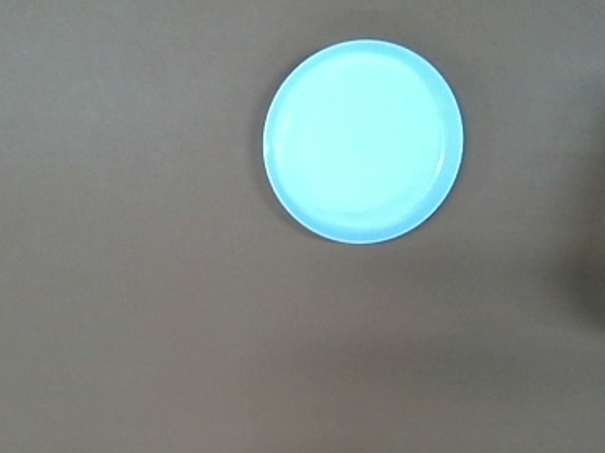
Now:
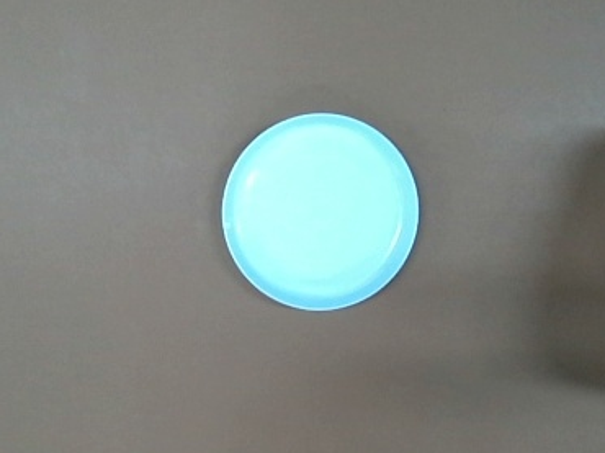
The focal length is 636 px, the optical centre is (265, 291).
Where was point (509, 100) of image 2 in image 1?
[562, 35]
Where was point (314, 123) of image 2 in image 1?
[362, 50]
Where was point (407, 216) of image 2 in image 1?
[450, 151]
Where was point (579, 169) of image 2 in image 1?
out of view
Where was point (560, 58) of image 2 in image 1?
out of view
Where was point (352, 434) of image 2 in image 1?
[380, 368]
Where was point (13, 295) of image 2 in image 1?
[47, 215]
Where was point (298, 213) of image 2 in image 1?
[340, 143]
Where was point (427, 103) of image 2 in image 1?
[478, 35]
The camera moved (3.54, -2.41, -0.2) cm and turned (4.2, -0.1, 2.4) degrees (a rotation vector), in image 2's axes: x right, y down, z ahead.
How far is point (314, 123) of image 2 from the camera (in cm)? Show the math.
Match in image 1: (362, 50)
Lens distortion: small
Corrected for the turn = (362, 50) rotated by (-4.2, 0.1, -2.4) degrees = (352, 98)
Parallax in x = 352 - 314 = 38 px
Pixels from centre = 352 - 265 = 87 px
Depth = (focal length * move right - pixels from centre * move ahead) / parallax = (636 * 3.54 - 87 * (-0.2)) / 38 = (2251.44 - (-17.4)) / 38 = 2268.84 / 38 = 59.7 cm
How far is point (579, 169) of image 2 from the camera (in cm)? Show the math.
Match in image 1: out of view, so can't triangulate
Depth ≈ 60.7 cm
